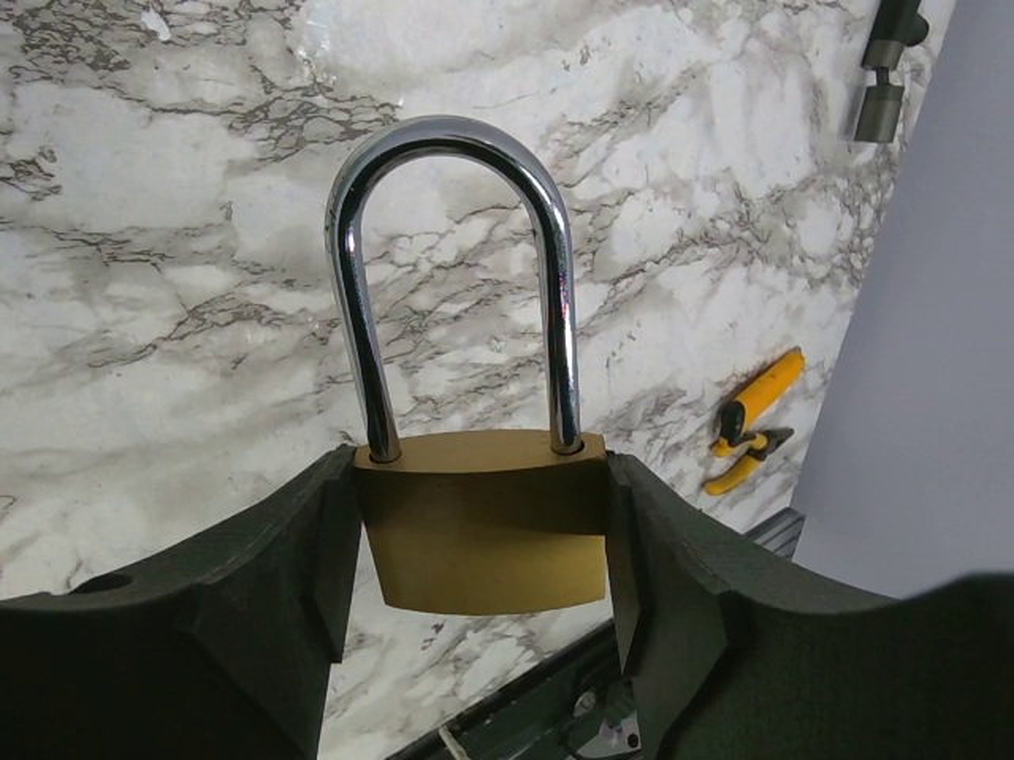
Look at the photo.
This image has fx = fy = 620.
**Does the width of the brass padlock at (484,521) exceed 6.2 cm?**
nope

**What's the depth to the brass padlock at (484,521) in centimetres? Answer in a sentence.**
The brass padlock at (484,521) is at a depth of 14.1 cm.

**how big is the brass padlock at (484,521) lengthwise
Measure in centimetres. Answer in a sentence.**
From one end to the other, the brass padlock at (484,521) is roughly 11.3 cm.

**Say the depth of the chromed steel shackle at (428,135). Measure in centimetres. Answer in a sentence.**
In this image, the depth of the chromed steel shackle at (428,135) is roughly 11.3 cm.

